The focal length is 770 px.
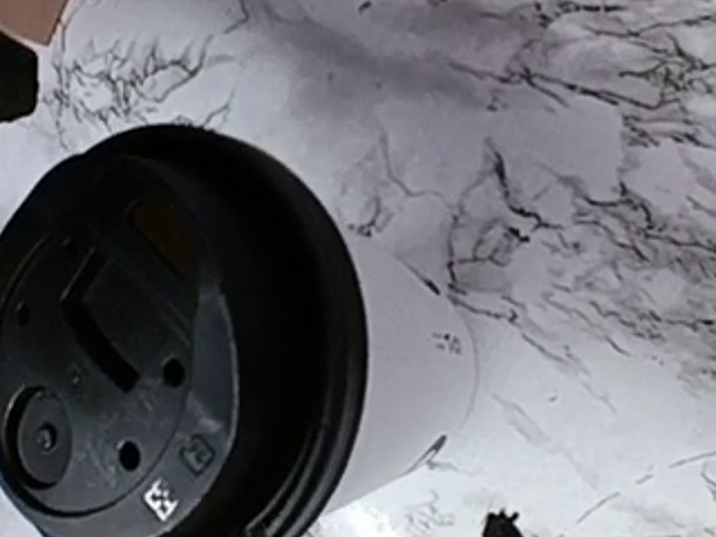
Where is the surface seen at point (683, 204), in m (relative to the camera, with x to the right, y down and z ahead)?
(0.091, -0.016, 0.202)

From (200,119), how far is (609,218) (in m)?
0.156

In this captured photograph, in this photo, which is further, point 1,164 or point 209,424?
point 1,164

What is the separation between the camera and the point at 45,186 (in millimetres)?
138

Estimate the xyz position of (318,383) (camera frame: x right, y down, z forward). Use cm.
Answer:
(-0.6, 1.9, 12.4)

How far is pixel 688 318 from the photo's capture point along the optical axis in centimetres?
19.8

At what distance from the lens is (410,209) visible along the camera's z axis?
0.241 m

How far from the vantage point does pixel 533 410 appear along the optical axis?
0.704 ft

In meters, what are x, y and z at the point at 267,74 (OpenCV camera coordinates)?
(-0.033, -0.070, 0.274)

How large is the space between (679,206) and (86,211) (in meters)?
0.155

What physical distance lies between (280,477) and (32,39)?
28.9 cm

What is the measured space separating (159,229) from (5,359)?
0.045 m

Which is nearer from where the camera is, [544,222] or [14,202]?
[544,222]

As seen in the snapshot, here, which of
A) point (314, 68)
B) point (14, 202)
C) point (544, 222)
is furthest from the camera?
point (14, 202)

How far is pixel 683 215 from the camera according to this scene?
7.96 inches

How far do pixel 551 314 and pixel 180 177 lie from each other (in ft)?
0.417

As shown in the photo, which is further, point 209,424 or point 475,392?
point 475,392

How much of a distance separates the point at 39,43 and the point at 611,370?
0.290 m

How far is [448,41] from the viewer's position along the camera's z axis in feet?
0.795

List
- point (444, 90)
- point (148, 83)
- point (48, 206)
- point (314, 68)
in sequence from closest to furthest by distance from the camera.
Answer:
point (48, 206)
point (444, 90)
point (314, 68)
point (148, 83)

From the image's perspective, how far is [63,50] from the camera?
1.090ft

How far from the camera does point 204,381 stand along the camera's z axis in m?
0.116

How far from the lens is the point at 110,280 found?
5.18 inches
